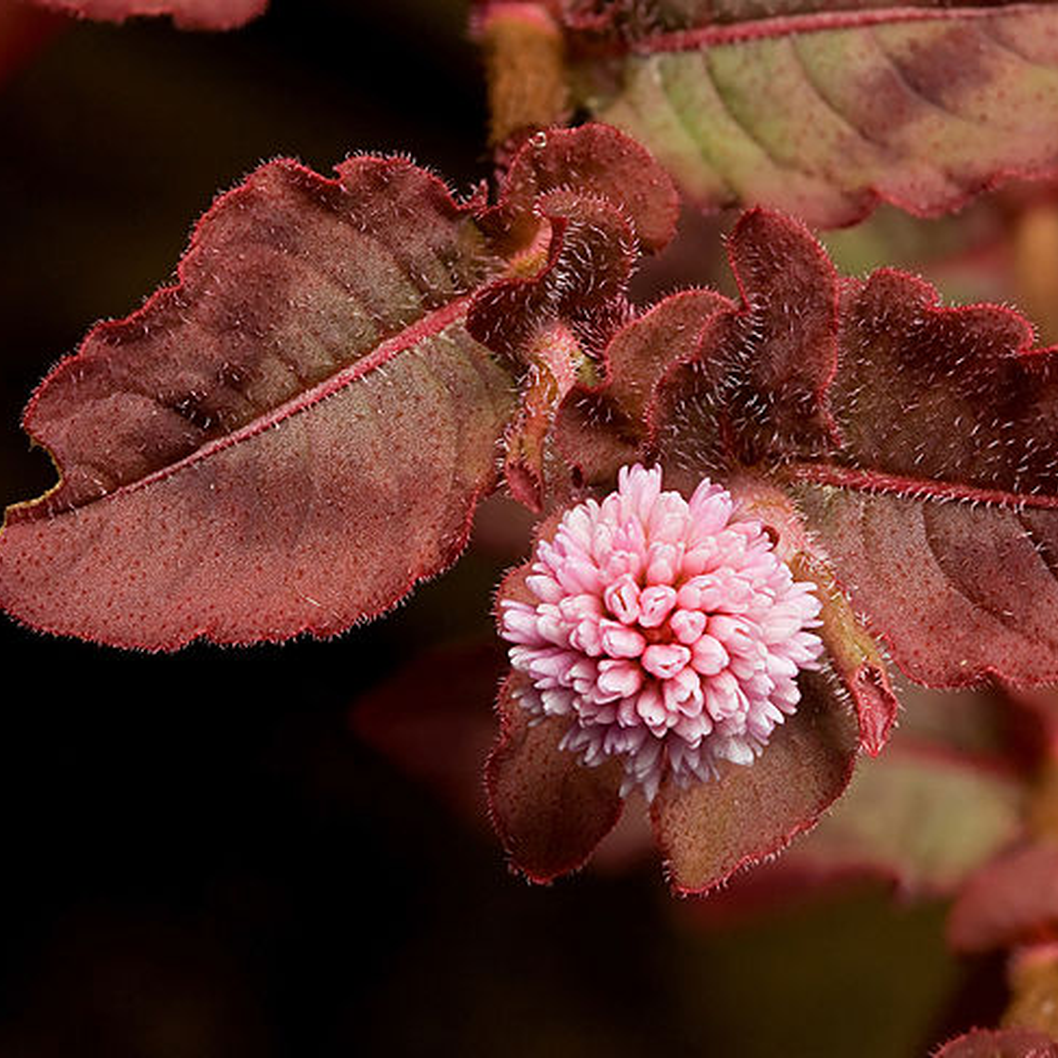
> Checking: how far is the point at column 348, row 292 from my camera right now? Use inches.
about 2.7 in
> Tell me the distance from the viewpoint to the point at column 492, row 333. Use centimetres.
about 6.9 cm
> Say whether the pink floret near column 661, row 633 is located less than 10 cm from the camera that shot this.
yep
